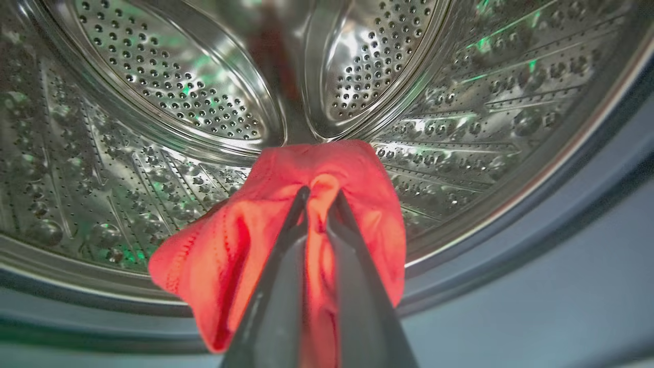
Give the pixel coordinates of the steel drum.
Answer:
(178,77)

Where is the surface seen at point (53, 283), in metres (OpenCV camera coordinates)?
(-0.152, 0.059, 0.133)

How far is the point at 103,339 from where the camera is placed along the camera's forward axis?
5.37 inches

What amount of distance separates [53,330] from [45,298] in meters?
0.02

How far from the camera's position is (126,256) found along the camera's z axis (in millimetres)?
179

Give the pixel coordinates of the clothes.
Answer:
(230, 245)

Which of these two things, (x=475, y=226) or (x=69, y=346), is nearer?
(x=69, y=346)

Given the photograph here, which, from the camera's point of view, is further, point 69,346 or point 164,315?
point 164,315

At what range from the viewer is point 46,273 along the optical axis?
0.433 feet

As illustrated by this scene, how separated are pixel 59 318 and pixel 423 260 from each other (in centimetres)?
22.7

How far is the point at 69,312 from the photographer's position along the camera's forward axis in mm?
132

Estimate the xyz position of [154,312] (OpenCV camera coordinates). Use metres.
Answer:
(-0.116, 0.091, 0.167)

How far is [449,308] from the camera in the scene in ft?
0.53

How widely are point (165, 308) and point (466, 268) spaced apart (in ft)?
0.69

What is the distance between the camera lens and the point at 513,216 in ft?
0.53

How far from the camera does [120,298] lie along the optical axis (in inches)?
6.20

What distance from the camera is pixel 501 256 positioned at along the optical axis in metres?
0.16

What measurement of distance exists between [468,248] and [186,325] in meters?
0.20
